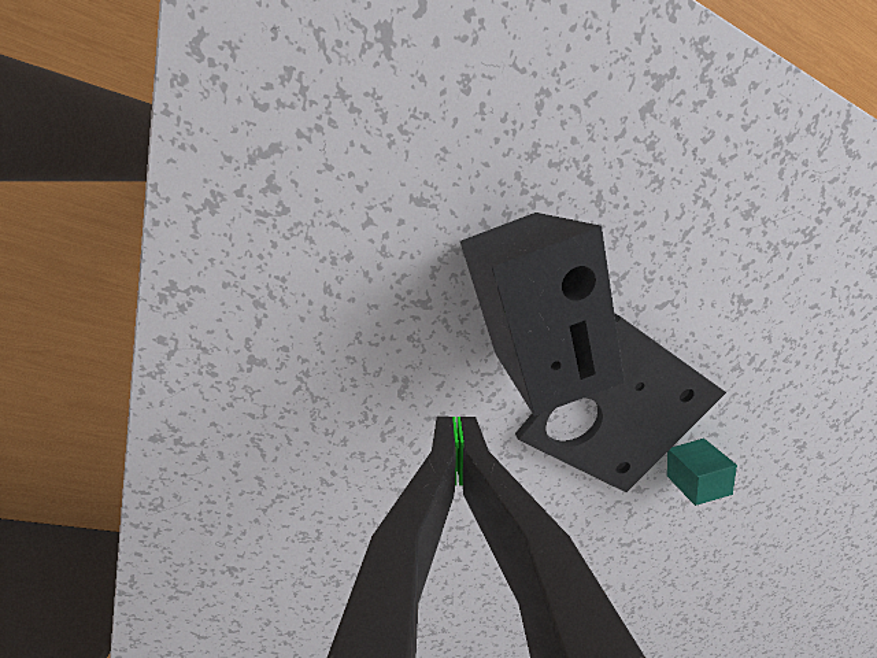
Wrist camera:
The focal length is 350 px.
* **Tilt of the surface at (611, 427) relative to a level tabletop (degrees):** 0
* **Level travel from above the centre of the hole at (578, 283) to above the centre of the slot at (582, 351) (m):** 0.04
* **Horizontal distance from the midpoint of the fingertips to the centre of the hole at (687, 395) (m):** 0.22
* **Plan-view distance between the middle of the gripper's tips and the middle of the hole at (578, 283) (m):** 0.09
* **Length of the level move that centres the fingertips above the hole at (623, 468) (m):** 0.21
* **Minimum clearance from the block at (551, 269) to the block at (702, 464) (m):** 0.17
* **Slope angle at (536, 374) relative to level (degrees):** 0
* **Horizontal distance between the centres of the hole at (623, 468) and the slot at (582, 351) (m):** 0.19
